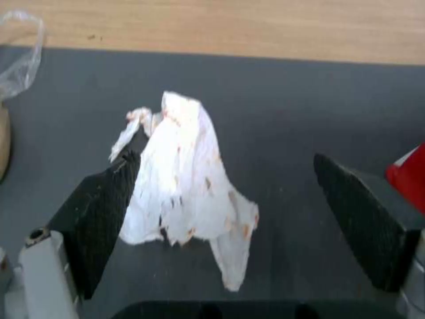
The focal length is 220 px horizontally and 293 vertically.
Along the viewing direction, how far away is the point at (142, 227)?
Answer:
~12.6 cm
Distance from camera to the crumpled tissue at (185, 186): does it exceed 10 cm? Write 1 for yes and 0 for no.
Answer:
1
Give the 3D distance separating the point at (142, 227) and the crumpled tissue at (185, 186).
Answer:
~3.1 cm
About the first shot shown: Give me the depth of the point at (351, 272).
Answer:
~14.1 cm
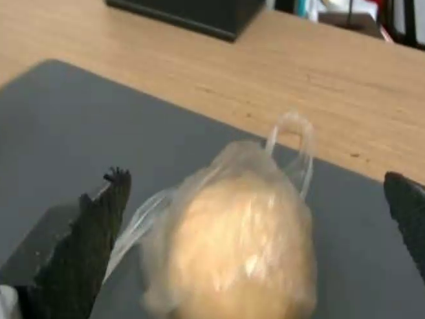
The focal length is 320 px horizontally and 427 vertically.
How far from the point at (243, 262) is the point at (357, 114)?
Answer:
~21.6 cm
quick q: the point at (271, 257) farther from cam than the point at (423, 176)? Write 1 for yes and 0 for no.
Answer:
0
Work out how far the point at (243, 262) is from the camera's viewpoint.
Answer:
~15.1 cm
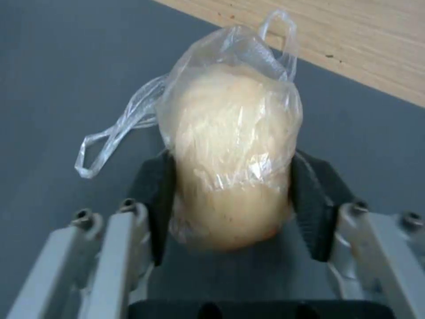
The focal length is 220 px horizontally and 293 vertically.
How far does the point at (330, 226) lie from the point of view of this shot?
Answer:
~8.0 cm
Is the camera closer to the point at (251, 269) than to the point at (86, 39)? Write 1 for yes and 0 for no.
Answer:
1
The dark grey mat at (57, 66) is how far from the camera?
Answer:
~16.8 cm
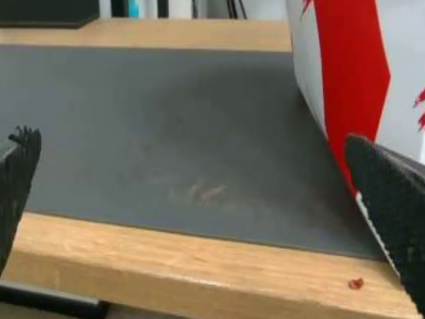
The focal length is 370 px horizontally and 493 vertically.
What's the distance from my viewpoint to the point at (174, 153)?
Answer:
~34.5 cm
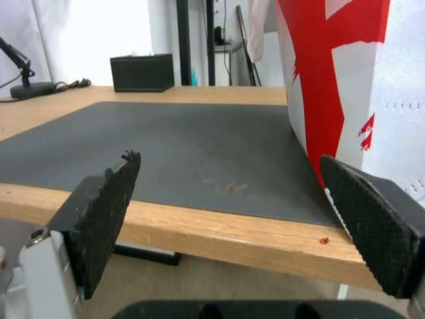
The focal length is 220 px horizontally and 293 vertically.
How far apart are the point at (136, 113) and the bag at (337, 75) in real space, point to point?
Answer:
~50.5 cm
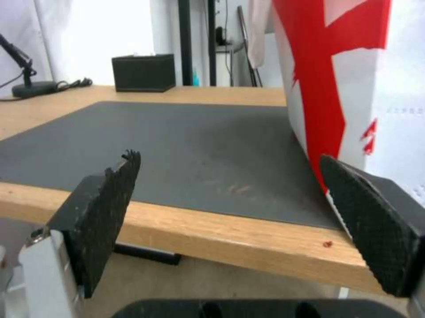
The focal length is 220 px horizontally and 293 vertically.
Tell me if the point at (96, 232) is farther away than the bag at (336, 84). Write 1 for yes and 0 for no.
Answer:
0
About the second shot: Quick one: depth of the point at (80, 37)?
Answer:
~40.3 cm
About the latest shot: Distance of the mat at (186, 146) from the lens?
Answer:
~41.2 cm
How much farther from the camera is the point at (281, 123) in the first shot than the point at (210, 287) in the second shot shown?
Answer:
5.0 cm
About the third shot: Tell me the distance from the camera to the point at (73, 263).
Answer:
~6.6 cm
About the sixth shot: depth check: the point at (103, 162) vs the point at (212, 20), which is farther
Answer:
The point at (212, 20)
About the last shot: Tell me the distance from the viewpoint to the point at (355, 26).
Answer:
~17.9 cm
